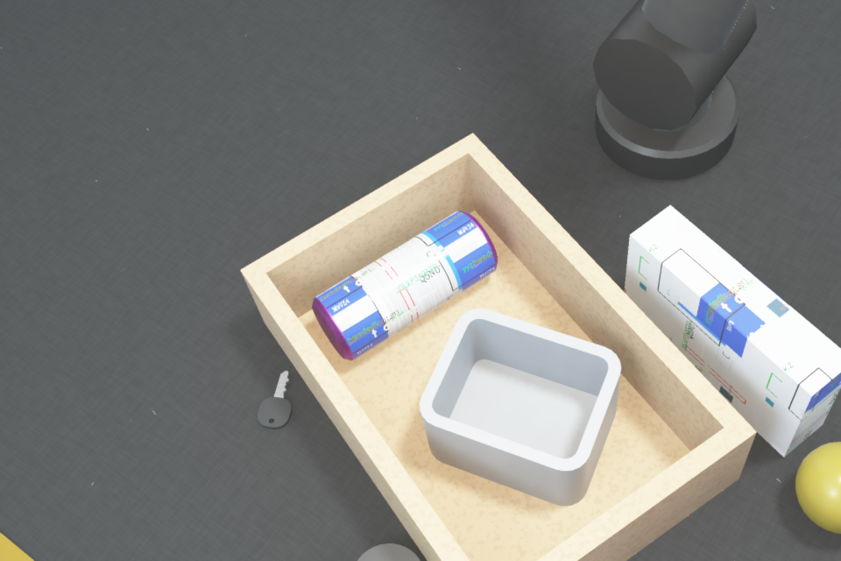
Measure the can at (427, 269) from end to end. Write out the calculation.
Physical span ≈ 13.7 cm
Edges: (325, 334), (486, 233)
Apparent span = √((486 − 325)² + (334 − 233)²) = 190 px
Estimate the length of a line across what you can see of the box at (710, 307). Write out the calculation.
Physical span ≈ 17.1 cm
Edges: (632, 234), (826, 416)
Apparent span = √((826 − 632)² + (416 − 234)²) = 266 px
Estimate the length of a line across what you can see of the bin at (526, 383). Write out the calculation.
Physical span ≈ 10.8 cm
Edges: (491, 480), (546, 329)
Apparent span = √((546 − 491)² + (480 − 329)²) = 161 px
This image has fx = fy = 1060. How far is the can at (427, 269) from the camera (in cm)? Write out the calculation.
Depth = focal length × physical span ÷ apparent span = 1060 × 13.7 ÷ 190 = 76.4 cm
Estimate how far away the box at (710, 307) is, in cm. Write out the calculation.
Depth = focal length × physical span ÷ apparent span = 1060 × 17.1 ÷ 266 = 68.1 cm
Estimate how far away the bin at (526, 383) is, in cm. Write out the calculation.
Depth = focal length × physical span ÷ apparent span = 1060 × 10.8 ÷ 161 = 71.1 cm
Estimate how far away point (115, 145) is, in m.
0.925
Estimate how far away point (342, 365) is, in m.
0.778
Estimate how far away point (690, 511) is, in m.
0.689
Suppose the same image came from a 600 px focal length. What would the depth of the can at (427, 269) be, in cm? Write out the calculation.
Depth = focal length × physical span ÷ apparent span = 600 × 13.7 ÷ 190 = 43.3 cm
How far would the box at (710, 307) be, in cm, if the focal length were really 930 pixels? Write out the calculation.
Depth = focal length × physical span ÷ apparent span = 930 × 17.1 ÷ 266 = 59.8 cm
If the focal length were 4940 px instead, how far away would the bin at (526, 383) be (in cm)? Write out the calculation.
Depth = focal length × physical span ÷ apparent span = 4940 × 10.8 ÷ 161 = 331.4 cm
